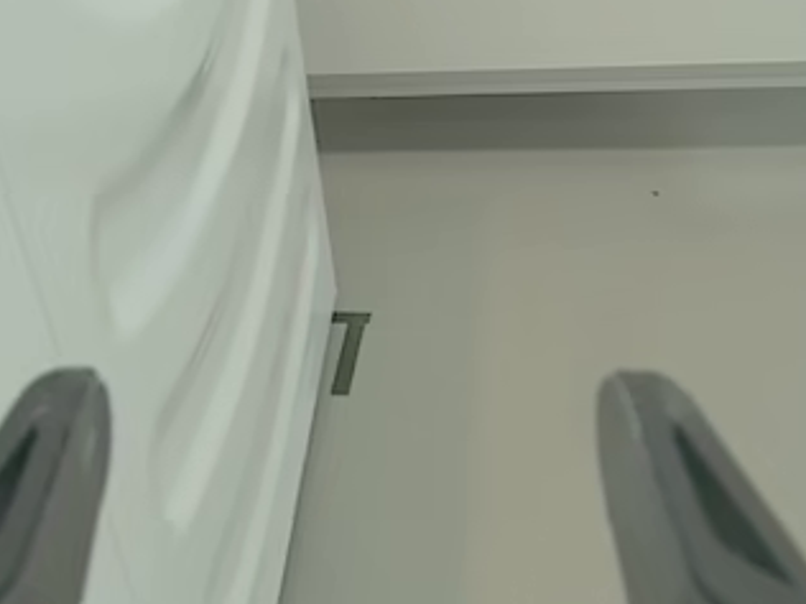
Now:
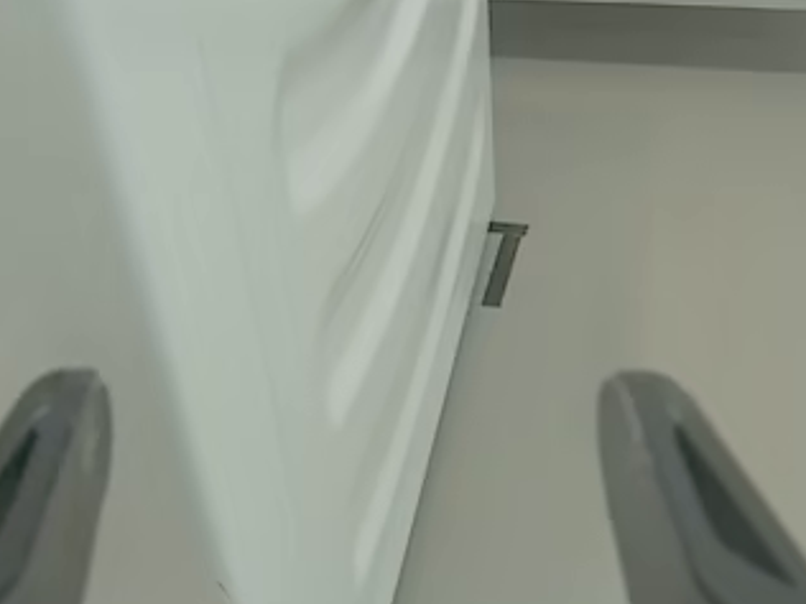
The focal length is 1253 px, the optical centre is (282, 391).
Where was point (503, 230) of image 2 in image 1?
[347, 320]
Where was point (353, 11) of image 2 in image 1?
[167, 137]
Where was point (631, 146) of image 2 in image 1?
[462, 231]
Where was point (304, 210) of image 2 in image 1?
[132, 331]
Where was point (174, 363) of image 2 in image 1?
hidden
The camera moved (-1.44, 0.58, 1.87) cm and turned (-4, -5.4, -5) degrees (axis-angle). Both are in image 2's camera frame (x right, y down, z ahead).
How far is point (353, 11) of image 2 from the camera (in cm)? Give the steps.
In image 1: (167, 137)
Lens distortion: small
Without the rotation = (167, 137) rotated by (4, 5.4, 5) degrees = (311, 41)
Parallax in x = 311 - 353 = -42 px
Pixels from centre = 311 - 282 = 29 px
Depth = (focal length · move right - pixels from centre · move ahead) / parallax = (1253 · (-1.44) - 29 · 1.87) / (-42) = (-1804.32 - 54.23) / (-42) = -1858.55 / (-42) = 44.3 cm
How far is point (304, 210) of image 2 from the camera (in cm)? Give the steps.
In image 1: (132, 331)
Lens distortion: small
Without the rotation = (132, 331) rotated by (4, 5.4, 5) degrees = (260, 236)
Parallax in x = 260 - 304 = -44 px
Pixels from centre = 260 - 282 = -22 px
Depth = (focal length · move right - pixels from centre · move ahead) / parallax = (1253 · (-1.44) - (-22) · 1.87) / (-44) = (-1804.32 - (-41.14)) / (-44) = -1763.18 / (-44) = 40.1 cm
